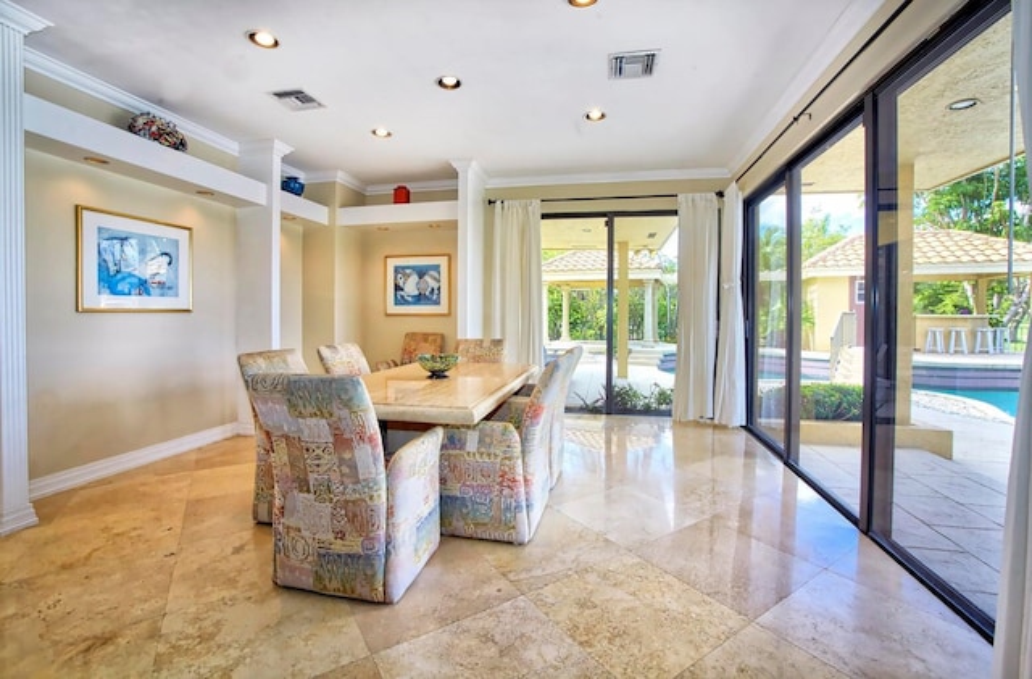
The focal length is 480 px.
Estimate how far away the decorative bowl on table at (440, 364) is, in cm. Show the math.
Edge pixels: (416, 359), (458, 359)
True size ≈ 25.3 cm
Size in pixels = 458 − 416 = 42 px
Depth = focal length × true size ÷ size in pixels = 480 × 25.3 ÷ 42 = 289.1 cm
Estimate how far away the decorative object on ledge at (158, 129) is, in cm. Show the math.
Edge pixels: (129, 119), (188, 142)
True size ≈ 42.8 cm
Size in pixels = √((188 − 129)² + (142 − 119)²) = 63 px
Depth = focal length × true size ÷ size in pixels = 480 × 42.8 ÷ 63 = 326.1 cm
